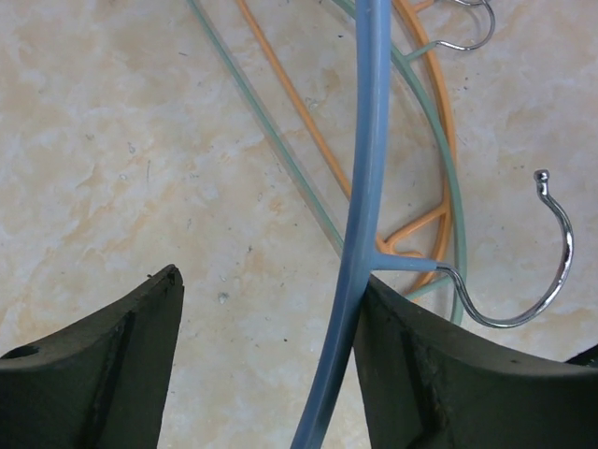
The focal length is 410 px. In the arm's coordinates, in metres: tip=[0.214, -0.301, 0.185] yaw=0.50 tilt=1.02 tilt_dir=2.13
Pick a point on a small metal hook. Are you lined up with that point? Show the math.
Small metal hook: pixel (541, 175)
Where the gripper would land, going straight down: (283, 280)
Gap right in the picture: about 0.199 m
Gap up in the picture: about 0.081 m
Picture right, in the arm's axes = (cos(yaw), sin(yaw)) = (cos(0.50), sin(0.50)) = (0.878, 0.479)
Picture up, in the arm's axes = (-sin(yaw), cos(yaw)) = (-0.479, 0.878)
Move = gap right * picture right + gap up * picture up = 0.199 * (0.878, 0.479) + 0.081 * (-0.479, 0.878) = (0.136, 0.166) m
New position = tip + move = (0.214, -0.301) + (0.136, 0.166) = (0.350, -0.135) m
Length of the move = sqrt(0.136^2 + 0.166^2) = 0.215 m
Lined up (within 0.02 m)? 0.215 >= 0.02, so no
